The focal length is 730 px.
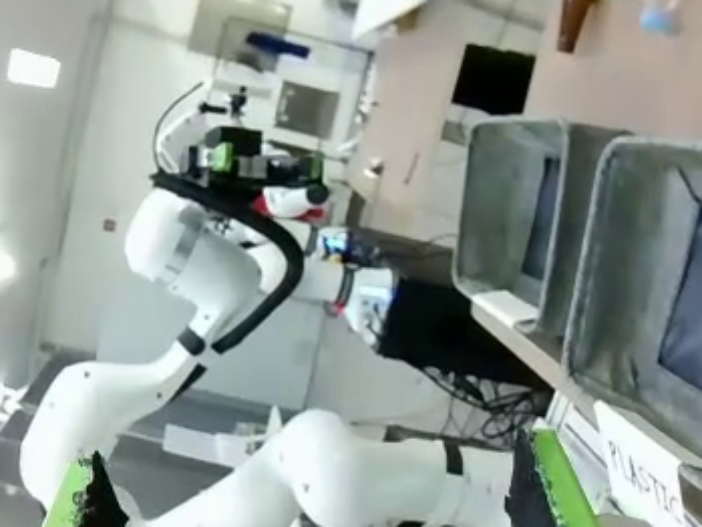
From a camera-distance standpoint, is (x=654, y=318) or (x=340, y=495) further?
(x=340, y=495)

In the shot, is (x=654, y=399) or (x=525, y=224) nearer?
(x=654, y=399)

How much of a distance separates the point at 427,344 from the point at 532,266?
102.0cm

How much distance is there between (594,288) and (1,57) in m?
3.632

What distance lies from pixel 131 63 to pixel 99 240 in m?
1.376

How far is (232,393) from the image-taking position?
17.869 ft

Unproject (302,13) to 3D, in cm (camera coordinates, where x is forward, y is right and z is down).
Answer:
(549.3, -35.3, -195.1)

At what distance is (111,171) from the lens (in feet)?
17.460

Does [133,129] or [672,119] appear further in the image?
[133,129]

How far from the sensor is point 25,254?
459.1 centimetres

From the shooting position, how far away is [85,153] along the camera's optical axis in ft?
17.259

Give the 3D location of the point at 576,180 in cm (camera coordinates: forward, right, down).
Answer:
(69.1, 22.0, -8.1)

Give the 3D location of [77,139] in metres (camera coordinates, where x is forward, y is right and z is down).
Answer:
(5.236, -2.052, -0.949)

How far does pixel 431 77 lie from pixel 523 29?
1.448 metres

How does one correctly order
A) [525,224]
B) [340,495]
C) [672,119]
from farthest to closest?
1. [525,224]
2. [340,495]
3. [672,119]

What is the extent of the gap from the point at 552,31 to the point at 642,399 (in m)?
0.625

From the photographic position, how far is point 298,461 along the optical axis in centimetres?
88.3

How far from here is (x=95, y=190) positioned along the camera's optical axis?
530.8 cm

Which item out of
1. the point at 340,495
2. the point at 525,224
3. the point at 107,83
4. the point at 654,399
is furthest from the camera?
the point at 107,83

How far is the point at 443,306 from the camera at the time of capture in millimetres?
1947

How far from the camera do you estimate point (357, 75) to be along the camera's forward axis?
5608 mm

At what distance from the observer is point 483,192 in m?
0.972

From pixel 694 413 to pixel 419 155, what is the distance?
1.544m
